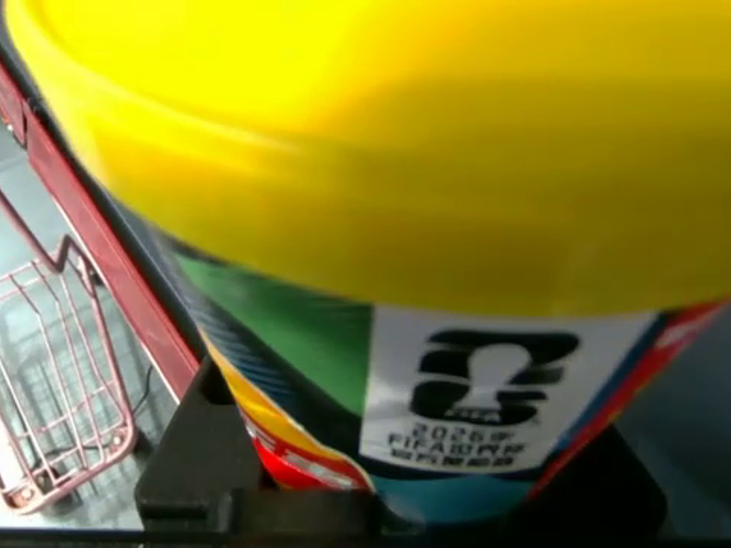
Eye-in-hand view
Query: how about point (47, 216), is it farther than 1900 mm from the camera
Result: no
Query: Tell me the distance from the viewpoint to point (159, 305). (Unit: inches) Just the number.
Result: 11.2
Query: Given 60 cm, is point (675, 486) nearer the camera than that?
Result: yes
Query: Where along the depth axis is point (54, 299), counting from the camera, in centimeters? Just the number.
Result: 130.3
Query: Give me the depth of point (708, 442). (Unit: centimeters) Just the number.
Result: 24.2
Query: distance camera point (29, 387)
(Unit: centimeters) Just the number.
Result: 119.8
